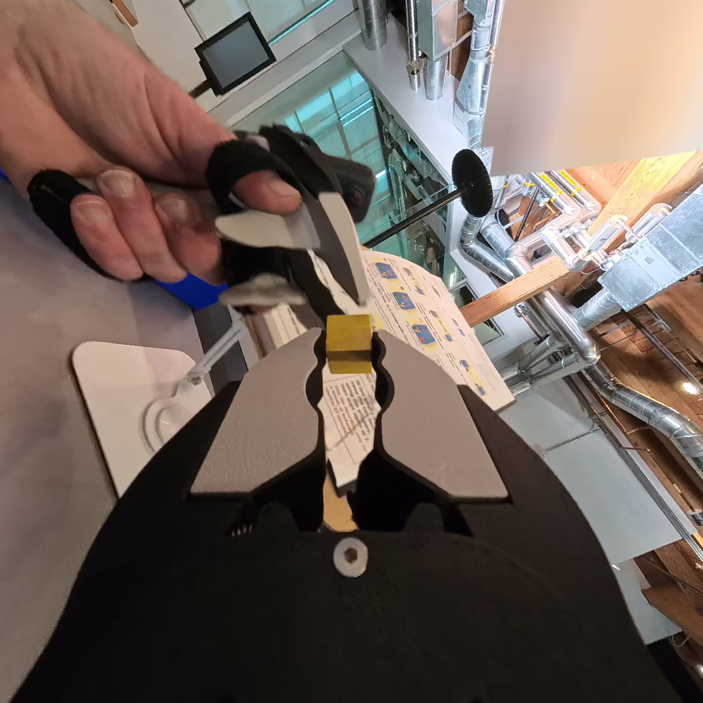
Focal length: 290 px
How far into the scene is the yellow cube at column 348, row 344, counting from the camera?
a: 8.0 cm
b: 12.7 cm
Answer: b
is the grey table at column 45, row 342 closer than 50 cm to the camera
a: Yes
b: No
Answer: a
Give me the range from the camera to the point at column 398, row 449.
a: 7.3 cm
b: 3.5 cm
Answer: a
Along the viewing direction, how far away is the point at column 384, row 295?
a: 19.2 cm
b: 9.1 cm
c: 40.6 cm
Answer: c
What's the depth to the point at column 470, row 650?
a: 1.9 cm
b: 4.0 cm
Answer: b
